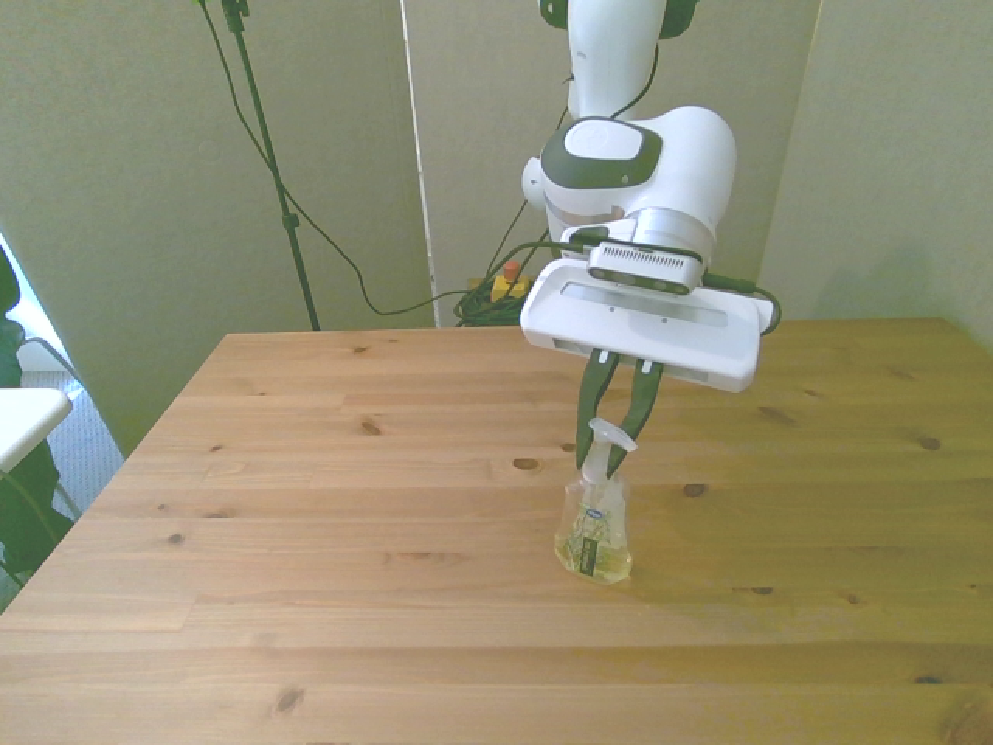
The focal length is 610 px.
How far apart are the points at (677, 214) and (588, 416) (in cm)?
18.6
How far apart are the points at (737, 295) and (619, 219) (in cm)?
13.3
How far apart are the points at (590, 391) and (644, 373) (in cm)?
4.6
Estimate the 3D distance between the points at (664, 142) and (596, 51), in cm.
18.4
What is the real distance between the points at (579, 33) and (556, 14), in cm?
4.1
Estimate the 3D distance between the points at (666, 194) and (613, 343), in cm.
14.0
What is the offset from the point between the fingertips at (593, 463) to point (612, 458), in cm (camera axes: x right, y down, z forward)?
1.2, -0.6, -1.3
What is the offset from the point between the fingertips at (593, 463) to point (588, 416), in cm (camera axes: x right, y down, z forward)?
-0.3, -3.7, 0.5
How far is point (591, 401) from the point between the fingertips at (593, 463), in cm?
5.0
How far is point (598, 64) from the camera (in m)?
0.663
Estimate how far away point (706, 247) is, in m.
0.514
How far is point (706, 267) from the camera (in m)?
0.516
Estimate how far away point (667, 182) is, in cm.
52.9
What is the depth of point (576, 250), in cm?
53.6
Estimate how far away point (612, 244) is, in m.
0.524
